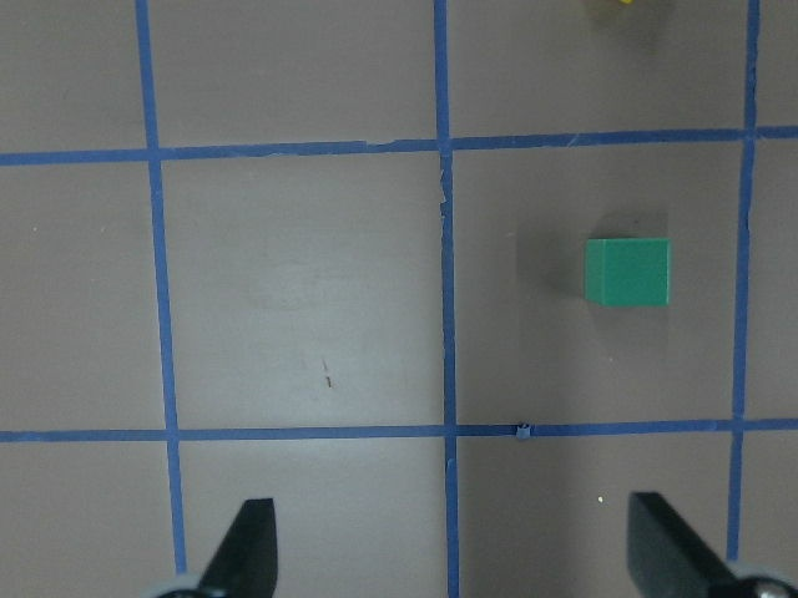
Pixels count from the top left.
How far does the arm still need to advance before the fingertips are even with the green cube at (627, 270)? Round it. Approx. 27 cm
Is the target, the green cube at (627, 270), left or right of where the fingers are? Right
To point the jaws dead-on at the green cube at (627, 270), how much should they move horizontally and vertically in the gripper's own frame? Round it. 15 cm right and 5 cm up
